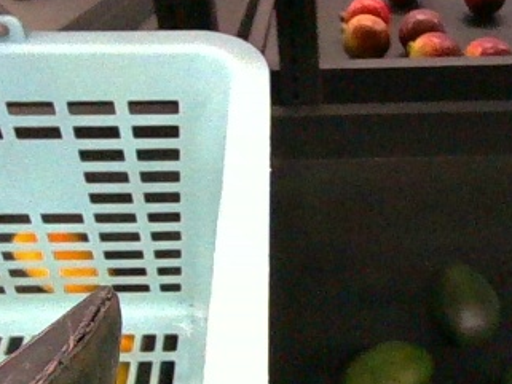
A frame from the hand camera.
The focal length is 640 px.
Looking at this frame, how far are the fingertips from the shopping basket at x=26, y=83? 26 centimetres
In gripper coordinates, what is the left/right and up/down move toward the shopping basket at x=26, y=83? left: 15 centimetres and down: 4 centimetres
